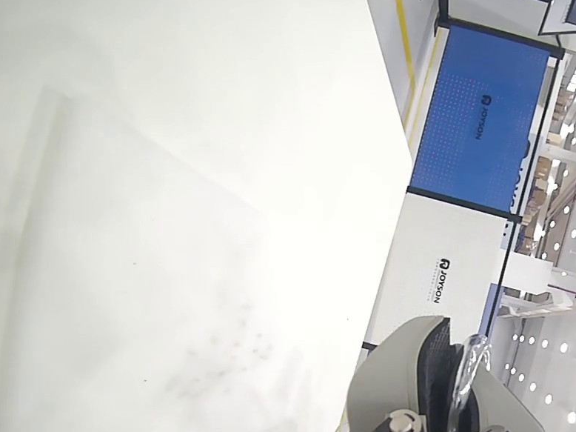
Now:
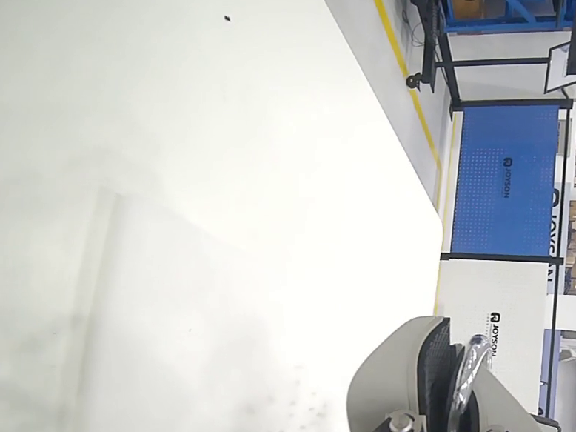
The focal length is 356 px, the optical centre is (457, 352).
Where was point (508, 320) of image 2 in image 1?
[457, 268]
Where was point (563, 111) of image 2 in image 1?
[552, 59]
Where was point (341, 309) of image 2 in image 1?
[298, 246]
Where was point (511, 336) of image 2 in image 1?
[457, 286]
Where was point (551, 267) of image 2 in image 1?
[508, 223]
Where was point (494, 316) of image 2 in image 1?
[444, 262]
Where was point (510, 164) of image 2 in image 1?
[488, 103]
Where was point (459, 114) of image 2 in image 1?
[444, 31]
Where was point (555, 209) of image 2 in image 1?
[524, 162]
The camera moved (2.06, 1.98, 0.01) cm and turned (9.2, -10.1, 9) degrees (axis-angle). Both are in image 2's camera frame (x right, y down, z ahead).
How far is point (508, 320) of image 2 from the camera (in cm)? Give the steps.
Match in image 1: (457, 268)
Lens distortion: small
With the camera's turn undone = (457, 268) rotated by (-9.2, 10.1, -9) degrees = (511, 322)
Disparity in x = 511 - 508 = 3 px, too small to triangulate
Depth ~ 296.1 cm
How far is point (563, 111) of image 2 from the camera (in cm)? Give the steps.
Match in image 1: (552, 59)
Lens distortion: too large to triangulate
Depth ~ 310.6 cm
